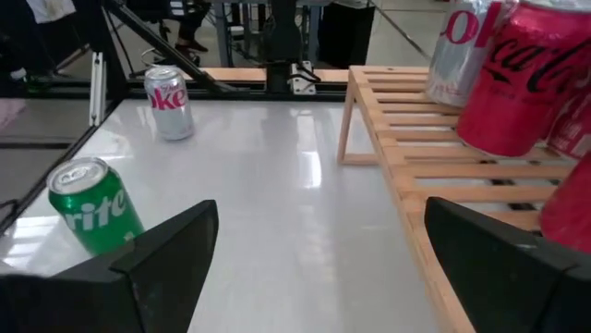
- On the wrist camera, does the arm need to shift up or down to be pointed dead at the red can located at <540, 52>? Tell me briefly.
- Up, toward the red can located at <540, 52>.
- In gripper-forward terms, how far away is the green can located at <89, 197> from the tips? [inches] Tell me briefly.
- Estimated 6.8 inches.
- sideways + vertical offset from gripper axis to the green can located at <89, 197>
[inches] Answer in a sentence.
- Go 8.6 inches to the left and 3.1 inches down.
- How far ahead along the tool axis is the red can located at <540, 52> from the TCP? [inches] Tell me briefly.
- Approx. 5.1 inches.
